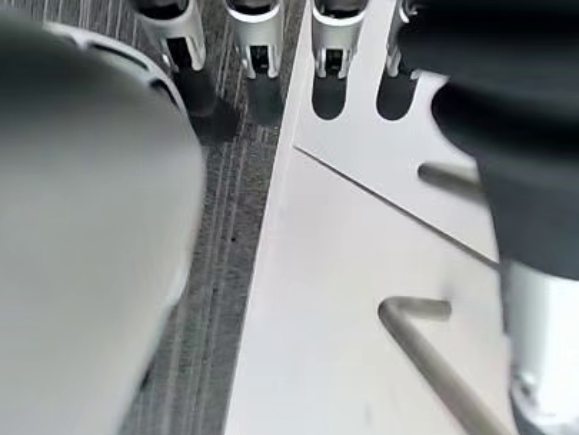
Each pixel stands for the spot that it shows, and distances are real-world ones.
The Euclidean distance from the spot at pixel x=518, y=296 to the spot at pixel x=120, y=335 measures 119 mm.
The spot at pixel x=202, y=312 lies at a distance from the spot at pixel x=556, y=198 of about 733 mm.
In this image, the depth of the spot at pixel x=202, y=312 is roughly 751 mm.
The distance of the spot at pixel x=55, y=176 from the spot at pixel x=498, y=374 is about 148 mm.
